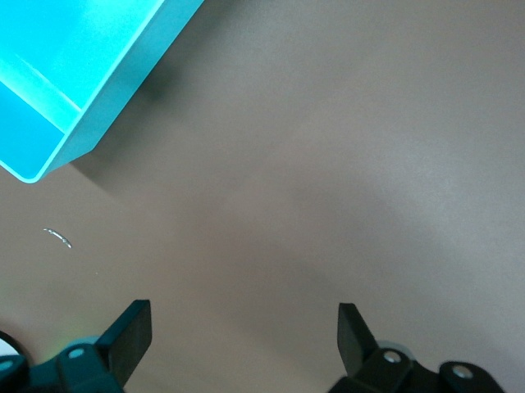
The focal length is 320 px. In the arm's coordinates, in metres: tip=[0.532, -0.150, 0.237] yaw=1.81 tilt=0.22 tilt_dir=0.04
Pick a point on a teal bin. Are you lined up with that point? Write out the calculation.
Teal bin: pixel (77, 57)
Where the gripper would land: (264, 191)
Gap right in the image ≈ -0.207 m
Gap up in the image ≈ 0.160 m
Image right, in the arm's axes = (cos(yaw), sin(yaw)) = (cos(1.81), sin(1.81)) = (-0.237, 0.972)
Image up, in the arm's axes = (-sin(yaw), cos(yaw)) = (-0.972, -0.237)
Move = gap right × image right + gap up × image up = -0.207 × (-0.237, 0.972) + 0.160 × (-0.972, -0.237) = (-0.106, -0.239) m
Goal = tip + move = (0.532, -0.150) + (-0.106, -0.239) = (0.426, -0.389) m
Distance to move = √((-0.106)² + (-0.239)²) = 0.261 m
Lined up (within 0.02 m)? 0.261 ≥ 0.02, so no
